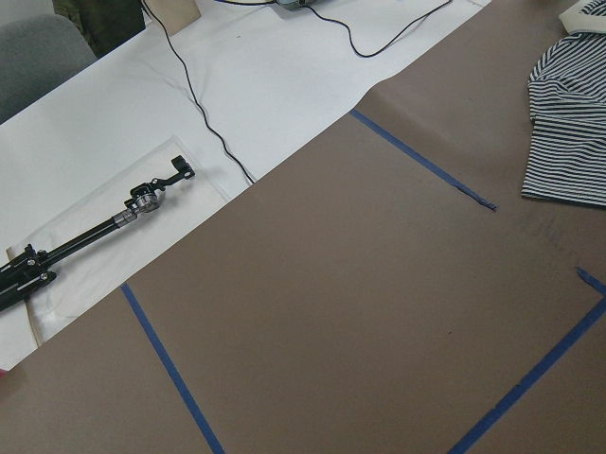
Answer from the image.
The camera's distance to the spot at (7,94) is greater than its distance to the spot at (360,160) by 42.0 cm.
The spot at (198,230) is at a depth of 60.3 cm.
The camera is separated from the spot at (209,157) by 81.7 cm.
